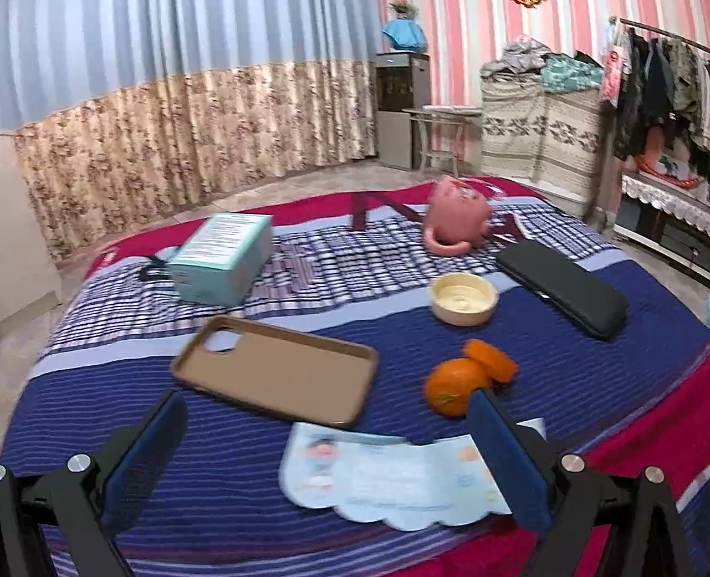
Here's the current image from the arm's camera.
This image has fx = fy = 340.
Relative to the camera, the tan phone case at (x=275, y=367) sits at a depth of 24.5 centimeters.
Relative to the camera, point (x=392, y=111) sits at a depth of 258.5 centimeters.
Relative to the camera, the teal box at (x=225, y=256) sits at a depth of 29.6 centimeters.
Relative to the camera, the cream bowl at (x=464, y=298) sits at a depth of 29.7 centimeters.
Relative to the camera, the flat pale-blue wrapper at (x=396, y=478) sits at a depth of 16.9 centimeters.
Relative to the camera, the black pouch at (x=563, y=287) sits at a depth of 29.2 centimeters.
